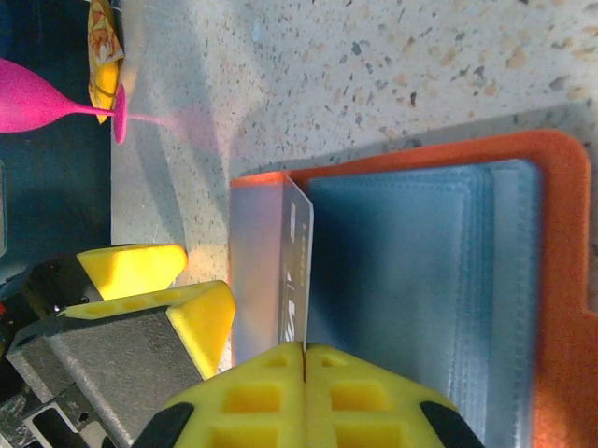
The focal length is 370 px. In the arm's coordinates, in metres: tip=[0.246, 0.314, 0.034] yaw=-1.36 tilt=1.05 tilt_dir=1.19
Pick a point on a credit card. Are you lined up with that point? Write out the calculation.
Credit card: at (296, 266)
Spot straight below the gripper: (364, 349)
Offset right in the image: about -0.015 m
Offset up in the image: about 0.024 m
Image right, in the arm's axes = (cos(yaw), sin(yaw)) = (cos(-1.36), sin(-1.36)) = (0.209, -0.978)
Image up, in the arm's axes = (-sin(yaw), cos(yaw)) = (0.978, 0.209)
Move = offset right * image right + offset up * image up = -0.015 * (0.209, -0.978) + 0.024 * (0.978, 0.209) = (0.020, 0.020) m
New position = tip + move = (0.246, 0.314) + (0.020, 0.020) = (0.266, 0.334) m
Distance to move = sqrt(0.020^2 + 0.020^2) = 0.028 m
Lined up (within 0.02 m)? 0.028 >= 0.02, so no
